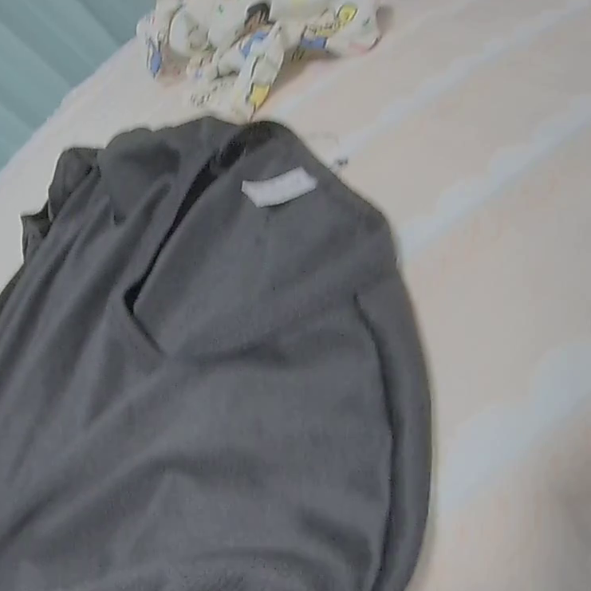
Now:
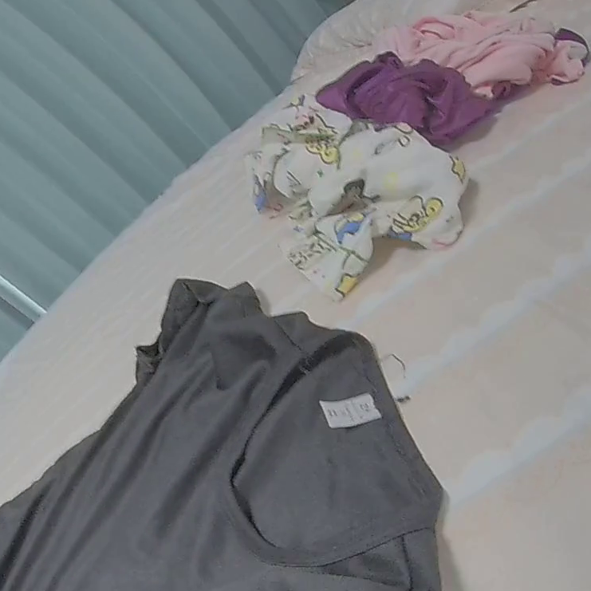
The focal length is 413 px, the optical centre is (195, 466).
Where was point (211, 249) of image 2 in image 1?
[104, 131]
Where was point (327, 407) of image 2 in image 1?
[251, 189]
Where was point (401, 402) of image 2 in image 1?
[339, 166]
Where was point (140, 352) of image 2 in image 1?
[27, 221]
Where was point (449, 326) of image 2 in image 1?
[381, 101]
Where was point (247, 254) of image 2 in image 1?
[143, 118]
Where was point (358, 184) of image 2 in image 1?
[262, 7]
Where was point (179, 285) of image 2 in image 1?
[68, 153]
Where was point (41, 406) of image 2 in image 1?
out of view
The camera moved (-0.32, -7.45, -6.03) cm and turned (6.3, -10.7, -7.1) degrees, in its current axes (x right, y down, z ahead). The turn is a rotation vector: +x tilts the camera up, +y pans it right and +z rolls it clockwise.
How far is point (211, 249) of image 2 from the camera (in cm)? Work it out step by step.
In image 1: (104, 131)
Lens distortion: too large to triangulate
Depth ≈ 54.0 cm
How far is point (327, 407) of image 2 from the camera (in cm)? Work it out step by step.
In image 1: (251, 189)
Lens distortion: too large to triangulate
Depth ≈ 24.6 cm
